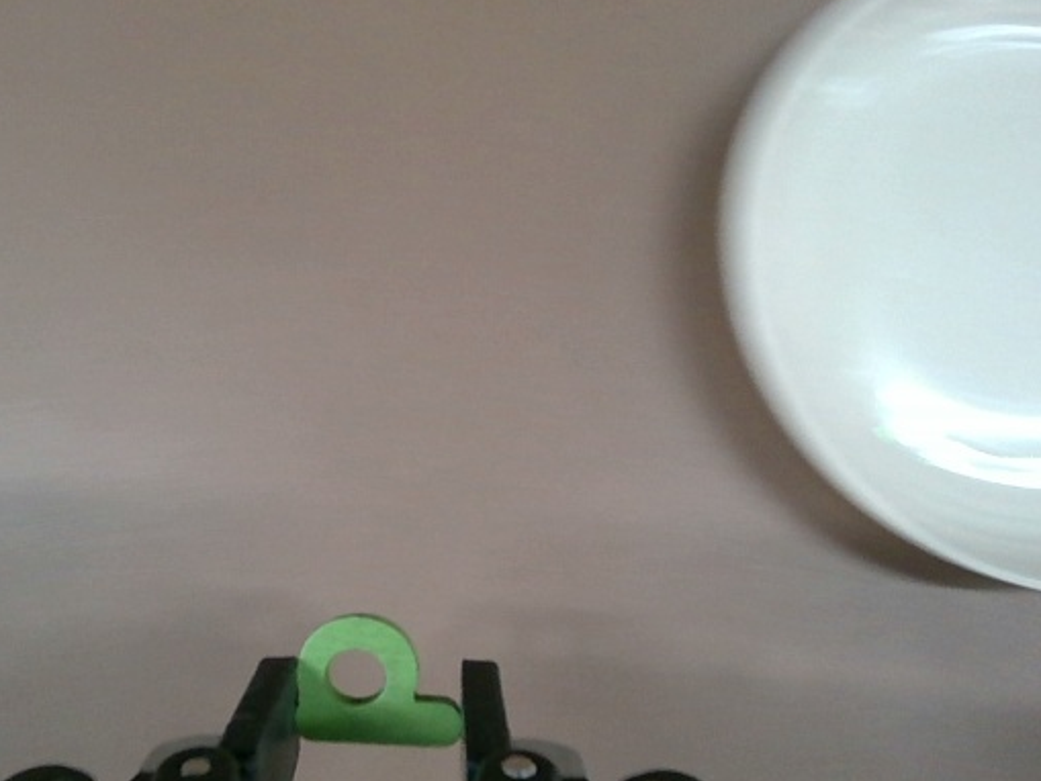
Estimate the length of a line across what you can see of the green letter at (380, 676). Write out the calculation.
Real size ≈ 2.3 cm
Edge pixels: (378, 743), (383, 619)
Size in pixels = √((383 - 378)² + (743 - 619)²) = 124 px
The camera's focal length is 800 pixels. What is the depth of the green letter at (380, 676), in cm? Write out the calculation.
Depth = focal length × real size / size in pixels = 800 × 2.3 / 124 = 14.8 cm
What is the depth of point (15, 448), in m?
0.257
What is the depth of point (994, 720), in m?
0.236
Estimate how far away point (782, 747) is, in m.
0.237
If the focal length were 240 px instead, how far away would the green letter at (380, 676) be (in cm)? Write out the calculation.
Depth = focal length × real size / size in pixels = 240 × 2.3 / 124 = 4.5 cm
